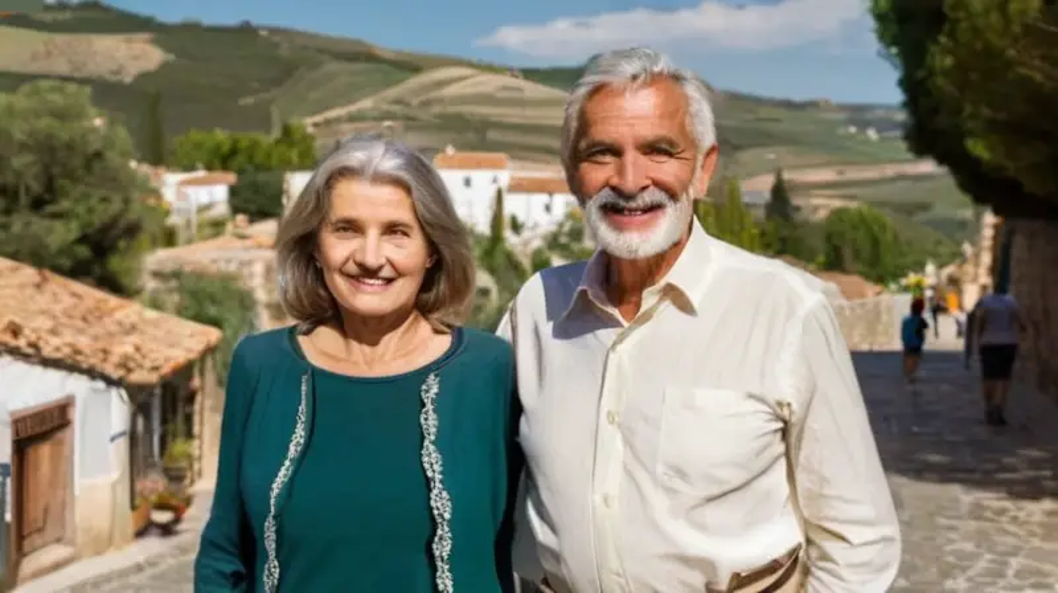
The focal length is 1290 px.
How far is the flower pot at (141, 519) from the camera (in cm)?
1174.2
